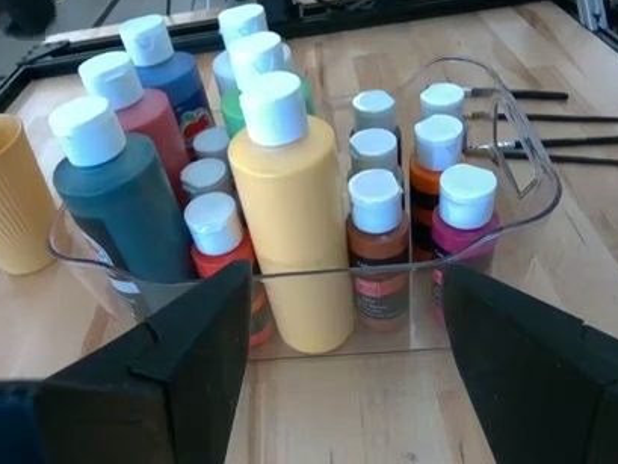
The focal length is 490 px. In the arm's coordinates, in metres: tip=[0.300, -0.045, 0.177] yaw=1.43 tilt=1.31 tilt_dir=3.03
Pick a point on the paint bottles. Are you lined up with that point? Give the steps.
Paint bottles: at (287, 207)
Spot straight below the gripper: below the picture
Error right in the picture ≈ -0.022 m
Error up in the picture ≈ 0.094 m
Picture right, in the arm's axes = (cos(yaw), sin(yaw)) = (cos(1.43), sin(1.43)) = (0.140, 0.990)
Picture up, in the arm's axes = (-sin(yaw), cos(yaw)) = (-0.990, 0.140)
Move = error right · picture right + error up · picture up = -0.022 · (0.140, 0.990) + 0.094 · (-0.990, 0.140) = (-0.096, -0.009) m
Target = tip + move = (0.300, -0.045) + (-0.096, -0.009) = (0.204, -0.054) m
Length of the move = √((-0.096)² + (-0.009)²) = 0.096 m
Lined up (within 0.02 m)? 0.096 ≥ 0.02, so no
